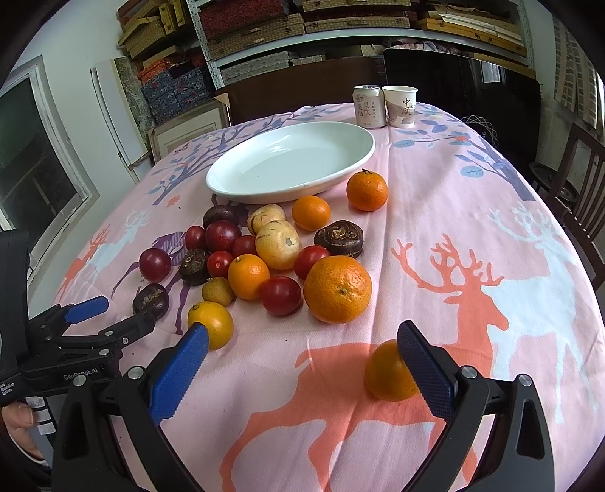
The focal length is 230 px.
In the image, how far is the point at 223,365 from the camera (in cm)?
15.6

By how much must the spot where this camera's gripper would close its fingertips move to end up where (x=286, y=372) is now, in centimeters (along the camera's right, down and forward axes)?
(-1.3, 4.2, 1.6)

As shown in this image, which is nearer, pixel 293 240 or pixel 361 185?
pixel 293 240

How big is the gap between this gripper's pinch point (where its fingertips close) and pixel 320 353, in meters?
0.04

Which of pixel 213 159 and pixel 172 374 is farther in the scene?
pixel 213 159

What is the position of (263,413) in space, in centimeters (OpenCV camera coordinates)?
(-2.7, 10.2, 12.7)

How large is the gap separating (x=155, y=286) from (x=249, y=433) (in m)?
0.17

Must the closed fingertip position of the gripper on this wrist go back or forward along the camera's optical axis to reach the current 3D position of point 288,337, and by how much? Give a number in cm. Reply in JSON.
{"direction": "forward", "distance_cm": 3.5}

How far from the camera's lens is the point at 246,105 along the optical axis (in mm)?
1074

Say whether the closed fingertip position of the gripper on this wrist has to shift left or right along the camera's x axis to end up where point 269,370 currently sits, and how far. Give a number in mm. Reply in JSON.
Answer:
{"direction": "left", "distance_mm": 25}

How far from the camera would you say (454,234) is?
0.19 meters

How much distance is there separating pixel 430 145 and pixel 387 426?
0.39m

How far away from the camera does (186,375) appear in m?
0.08

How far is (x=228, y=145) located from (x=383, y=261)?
0.51 metres

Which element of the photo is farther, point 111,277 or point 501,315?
point 111,277

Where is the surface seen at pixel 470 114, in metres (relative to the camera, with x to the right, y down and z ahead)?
(0.850, -0.730, 0.787)

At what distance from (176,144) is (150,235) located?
4.141 feet

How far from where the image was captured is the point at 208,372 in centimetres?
15.4

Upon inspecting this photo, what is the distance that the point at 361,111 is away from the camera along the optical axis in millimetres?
390

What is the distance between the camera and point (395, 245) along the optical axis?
0.20 metres

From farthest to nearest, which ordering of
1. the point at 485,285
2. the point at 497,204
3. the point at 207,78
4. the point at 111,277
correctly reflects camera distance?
the point at 207,78 > the point at 111,277 > the point at 497,204 > the point at 485,285

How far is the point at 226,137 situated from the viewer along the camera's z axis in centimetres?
56.5

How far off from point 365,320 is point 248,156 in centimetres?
35.3

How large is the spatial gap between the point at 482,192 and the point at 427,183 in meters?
0.08

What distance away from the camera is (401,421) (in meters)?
0.11

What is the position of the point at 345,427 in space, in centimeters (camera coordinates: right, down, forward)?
(2.5, 10.3, 11.3)

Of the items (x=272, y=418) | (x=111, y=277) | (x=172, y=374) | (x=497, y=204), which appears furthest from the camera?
(x=111, y=277)
